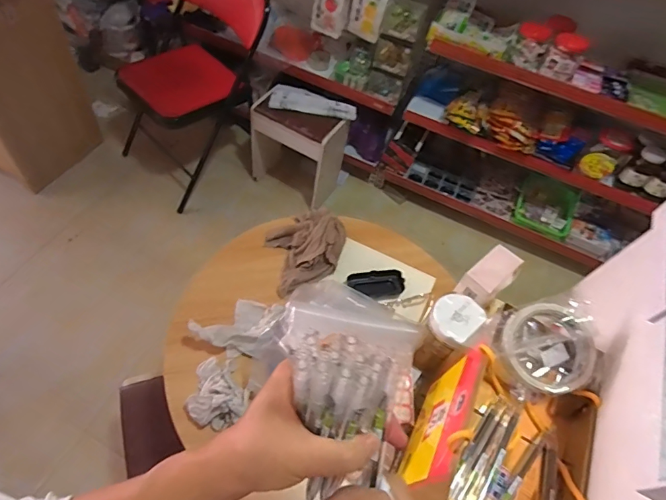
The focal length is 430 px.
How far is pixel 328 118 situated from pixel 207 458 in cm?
140.6

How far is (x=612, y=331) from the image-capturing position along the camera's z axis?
51.7 centimetres

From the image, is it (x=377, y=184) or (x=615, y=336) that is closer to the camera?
(x=615, y=336)

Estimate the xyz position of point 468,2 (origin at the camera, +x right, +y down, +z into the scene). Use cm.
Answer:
(43.1, -79.2, 141.6)

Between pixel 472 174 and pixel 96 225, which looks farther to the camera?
pixel 472 174

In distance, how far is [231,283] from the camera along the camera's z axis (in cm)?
81.9

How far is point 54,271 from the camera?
4.829ft

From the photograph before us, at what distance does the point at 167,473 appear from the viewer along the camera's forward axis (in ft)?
0.953

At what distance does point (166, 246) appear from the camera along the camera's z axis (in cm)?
159.4

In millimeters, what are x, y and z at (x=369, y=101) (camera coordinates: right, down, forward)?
(134, -556, 1630)

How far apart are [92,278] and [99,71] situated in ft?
3.476

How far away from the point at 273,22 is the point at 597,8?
112.9 centimetres

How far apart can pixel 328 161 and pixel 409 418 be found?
113.2 centimetres

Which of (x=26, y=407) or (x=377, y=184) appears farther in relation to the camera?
(x=377, y=184)

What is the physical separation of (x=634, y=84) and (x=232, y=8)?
1.292 meters

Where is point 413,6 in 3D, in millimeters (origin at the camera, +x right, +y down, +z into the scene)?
(251, -771, 1392)

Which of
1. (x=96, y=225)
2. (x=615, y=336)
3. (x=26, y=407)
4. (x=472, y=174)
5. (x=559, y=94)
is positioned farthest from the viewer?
(x=472, y=174)

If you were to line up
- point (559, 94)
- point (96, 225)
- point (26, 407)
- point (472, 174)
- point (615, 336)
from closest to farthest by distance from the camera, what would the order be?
point (615, 336)
point (26, 407)
point (559, 94)
point (96, 225)
point (472, 174)

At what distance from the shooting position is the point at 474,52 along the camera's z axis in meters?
1.348

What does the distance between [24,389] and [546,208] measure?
185.6 centimetres

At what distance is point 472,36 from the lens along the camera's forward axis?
140.6 cm

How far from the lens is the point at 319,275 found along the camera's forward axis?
83.1 cm

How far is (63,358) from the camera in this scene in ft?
4.039
